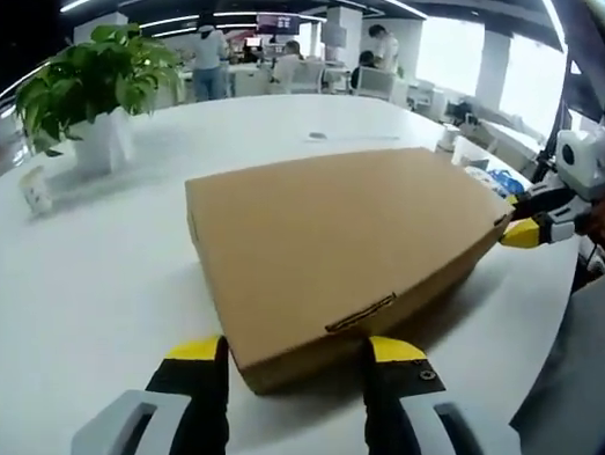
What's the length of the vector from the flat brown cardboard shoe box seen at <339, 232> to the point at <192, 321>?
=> 145 millimetres.
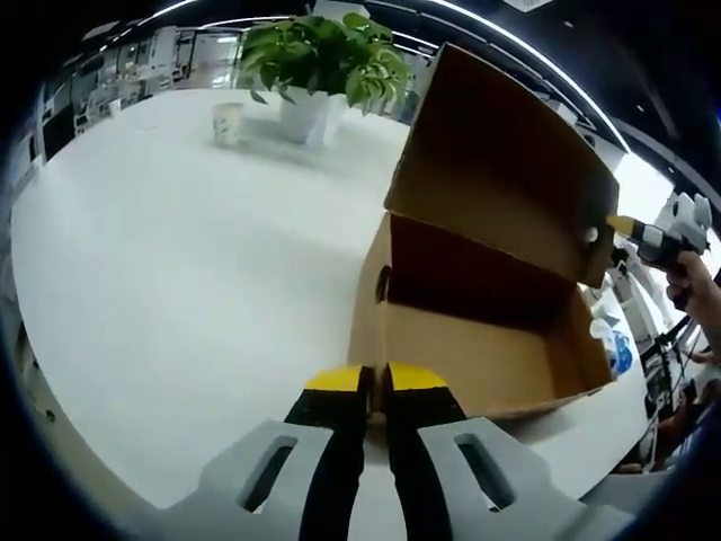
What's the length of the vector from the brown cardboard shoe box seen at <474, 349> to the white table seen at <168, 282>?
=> 327 millimetres.
